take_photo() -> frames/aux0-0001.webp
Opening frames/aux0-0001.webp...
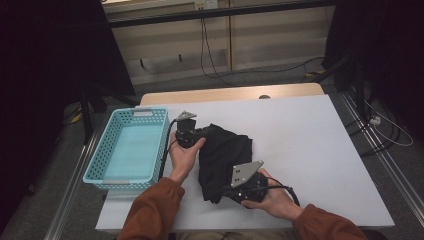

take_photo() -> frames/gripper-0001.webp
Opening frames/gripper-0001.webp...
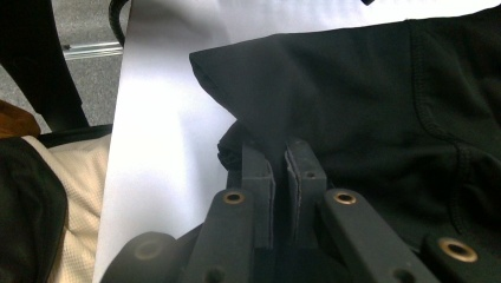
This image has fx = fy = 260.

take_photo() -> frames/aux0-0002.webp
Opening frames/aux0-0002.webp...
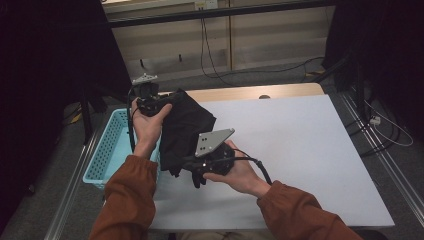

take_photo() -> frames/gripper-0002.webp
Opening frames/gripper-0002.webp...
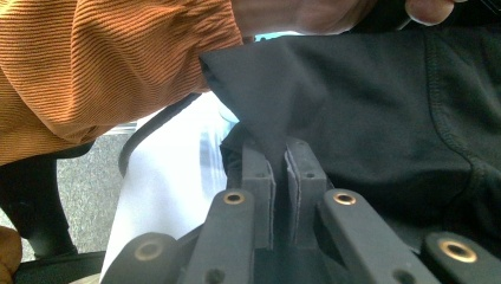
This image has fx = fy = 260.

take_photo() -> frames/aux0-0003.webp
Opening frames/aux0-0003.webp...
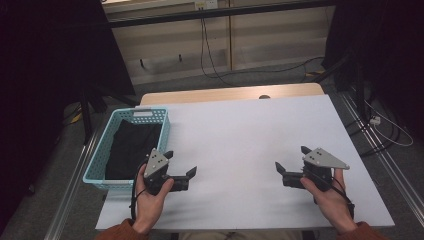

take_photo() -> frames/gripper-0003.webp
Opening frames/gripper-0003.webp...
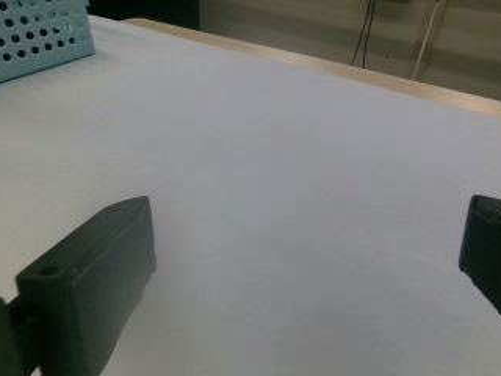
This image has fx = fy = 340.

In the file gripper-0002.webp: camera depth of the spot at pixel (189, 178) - 11.3 inches
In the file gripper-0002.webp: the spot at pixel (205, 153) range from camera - 12.4 inches
